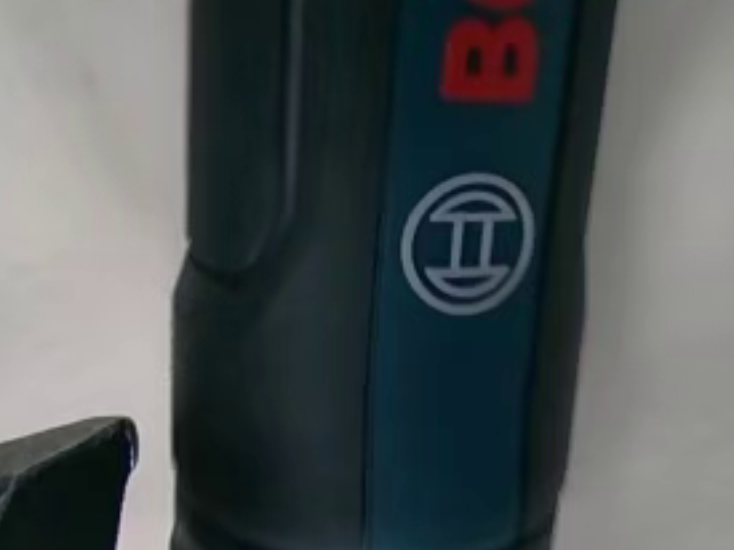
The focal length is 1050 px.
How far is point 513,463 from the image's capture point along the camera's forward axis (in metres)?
0.085

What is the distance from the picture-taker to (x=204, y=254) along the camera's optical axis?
8.4 cm

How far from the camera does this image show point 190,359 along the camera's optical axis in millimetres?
85

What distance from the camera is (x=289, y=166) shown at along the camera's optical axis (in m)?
0.078

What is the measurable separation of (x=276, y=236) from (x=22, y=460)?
3.0 cm

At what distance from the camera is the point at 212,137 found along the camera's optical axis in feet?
0.268

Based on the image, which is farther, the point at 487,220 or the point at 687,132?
the point at 687,132

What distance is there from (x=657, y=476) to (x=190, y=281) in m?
0.059

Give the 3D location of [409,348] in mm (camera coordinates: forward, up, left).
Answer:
(80, -6, -3)

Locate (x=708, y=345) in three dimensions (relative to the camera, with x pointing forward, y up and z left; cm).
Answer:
(11.1, -0.8, -3.7)

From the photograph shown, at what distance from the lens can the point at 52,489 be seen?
88 millimetres

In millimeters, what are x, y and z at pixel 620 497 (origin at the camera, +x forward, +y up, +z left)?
(116, -25, -29)

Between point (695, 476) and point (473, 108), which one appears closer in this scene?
point (473, 108)

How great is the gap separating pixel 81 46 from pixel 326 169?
0.043 meters

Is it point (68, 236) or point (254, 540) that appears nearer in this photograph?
point (254, 540)

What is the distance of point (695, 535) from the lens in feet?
0.381

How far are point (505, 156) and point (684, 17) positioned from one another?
35 mm

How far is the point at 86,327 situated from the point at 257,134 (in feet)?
0.159

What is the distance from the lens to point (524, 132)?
7.8 centimetres

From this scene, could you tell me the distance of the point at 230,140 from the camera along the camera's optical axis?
8.0cm

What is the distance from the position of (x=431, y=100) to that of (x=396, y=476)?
0.095 feet
